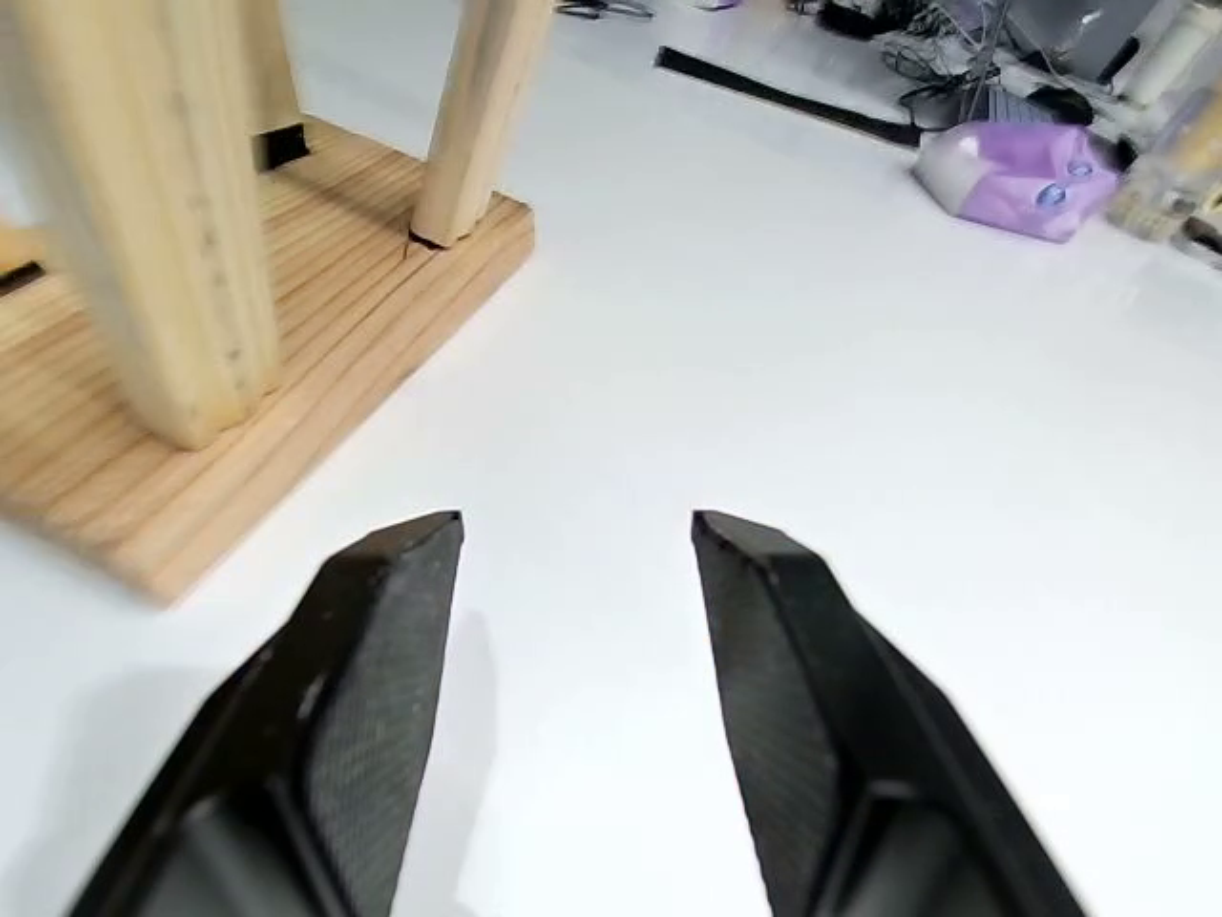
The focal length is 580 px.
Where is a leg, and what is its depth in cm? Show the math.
Position in the image: (503, 33)
Opposite edges: (442, 109), (510, 127)
Apparent size = √((510 − 442)² + (127 − 109)²) = 70 px
True size ≈ 2.5 cm
Depth = focal length × true size / apparent size = 580 × 2.5 / 70 = 20.7 cm
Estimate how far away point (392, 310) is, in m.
0.215
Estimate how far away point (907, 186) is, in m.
0.496
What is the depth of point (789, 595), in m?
0.070
